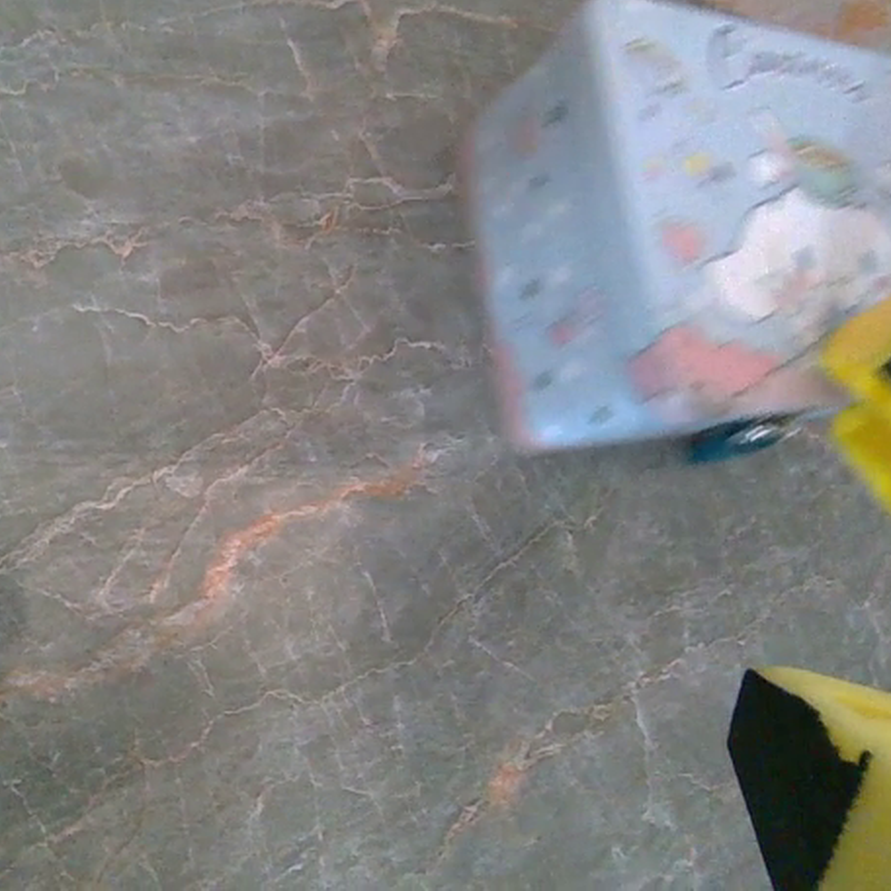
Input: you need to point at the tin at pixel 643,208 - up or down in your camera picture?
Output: Up.
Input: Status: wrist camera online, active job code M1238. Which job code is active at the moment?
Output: The active job code is M1238.
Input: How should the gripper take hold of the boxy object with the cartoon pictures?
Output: Grip it gently by two opposite sides and keep it level, so its surface isn't dented or scratched.
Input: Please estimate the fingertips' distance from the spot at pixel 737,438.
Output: About 25.8cm.
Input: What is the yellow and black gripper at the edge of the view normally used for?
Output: It is normally used for grasping and holding objects so they can be picked up or moved.
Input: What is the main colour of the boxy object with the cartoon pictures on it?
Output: Light blue
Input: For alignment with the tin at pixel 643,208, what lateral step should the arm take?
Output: Right 8.1cm.
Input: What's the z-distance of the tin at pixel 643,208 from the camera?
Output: About 21.2cm.
